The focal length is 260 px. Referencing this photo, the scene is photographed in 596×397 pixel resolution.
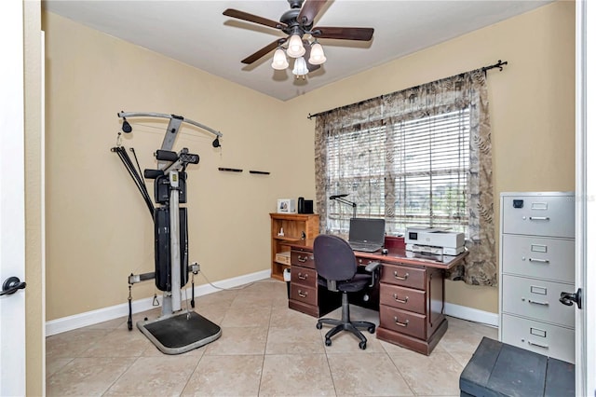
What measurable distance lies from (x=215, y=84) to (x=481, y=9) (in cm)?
309

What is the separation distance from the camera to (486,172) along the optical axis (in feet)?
8.30

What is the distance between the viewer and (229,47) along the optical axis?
2.97 meters

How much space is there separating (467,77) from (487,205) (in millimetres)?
1292

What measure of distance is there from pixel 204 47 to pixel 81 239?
240 cm

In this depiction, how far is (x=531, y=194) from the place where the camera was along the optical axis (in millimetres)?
1962

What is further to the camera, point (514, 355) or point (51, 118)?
point (51, 118)

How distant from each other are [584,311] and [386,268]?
60.9 inches

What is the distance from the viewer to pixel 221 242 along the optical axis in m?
3.69

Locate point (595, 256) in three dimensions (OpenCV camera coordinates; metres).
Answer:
(0.90, 0.18, 0.79)

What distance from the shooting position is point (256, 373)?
191 centimetres

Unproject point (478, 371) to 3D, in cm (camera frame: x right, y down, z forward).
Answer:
(71, 68, 104)

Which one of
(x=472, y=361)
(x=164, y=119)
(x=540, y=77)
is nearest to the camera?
(x=472, y=361)

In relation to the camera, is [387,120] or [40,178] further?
[387,120]

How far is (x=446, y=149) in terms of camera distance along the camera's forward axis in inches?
110

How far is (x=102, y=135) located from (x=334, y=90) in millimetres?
2944

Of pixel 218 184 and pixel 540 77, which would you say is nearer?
pixel 540 77

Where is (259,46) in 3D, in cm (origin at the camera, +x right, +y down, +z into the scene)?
(-44, -172, 296)

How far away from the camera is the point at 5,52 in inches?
37.5

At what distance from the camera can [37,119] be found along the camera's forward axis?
3.62 feet

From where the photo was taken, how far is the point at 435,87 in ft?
9.30

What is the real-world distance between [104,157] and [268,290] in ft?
8.22

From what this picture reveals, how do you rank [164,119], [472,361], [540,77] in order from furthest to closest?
[164,119] > [540,77] > [472,361]
